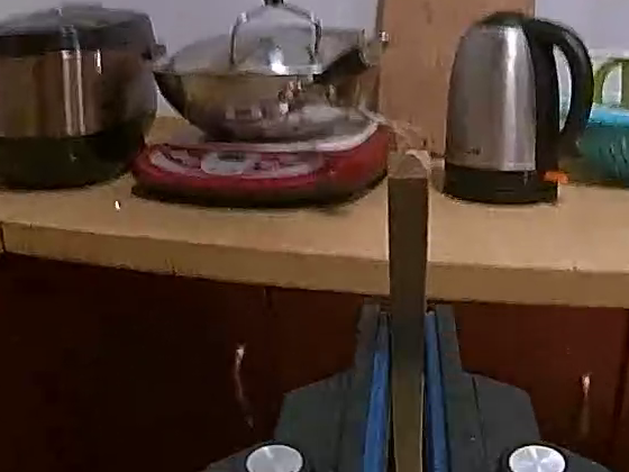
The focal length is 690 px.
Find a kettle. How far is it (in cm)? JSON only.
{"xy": [504, 135], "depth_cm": 82.9}
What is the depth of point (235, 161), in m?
0.81
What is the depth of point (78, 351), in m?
0.74
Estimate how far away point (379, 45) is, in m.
0.68
